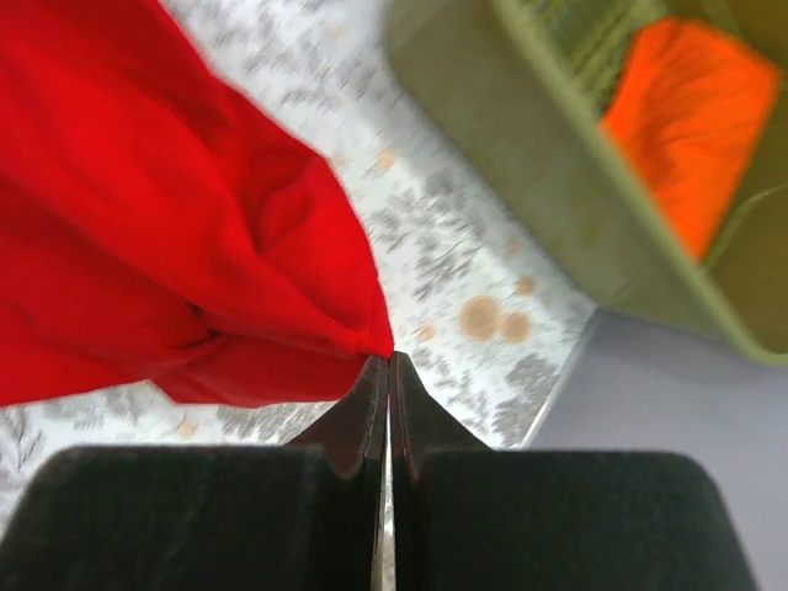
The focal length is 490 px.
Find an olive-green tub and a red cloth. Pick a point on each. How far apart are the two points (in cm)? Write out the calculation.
Olive-green tub: at (515, 76), depth ≈ 24.5 cm
Red cloth: at (185, 249), depth ≈ 22.6 cm
Gap across the image ≈ 18.3 cm
Depth gap = 24.5 - 22.6 = 1.9 cm
Total distance = √(gap across the image² + depth gap²) = √(18.3² + 1.9²) = 18.4 cm
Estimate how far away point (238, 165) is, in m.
0.241
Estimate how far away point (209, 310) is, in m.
0.229
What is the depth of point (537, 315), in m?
0.447
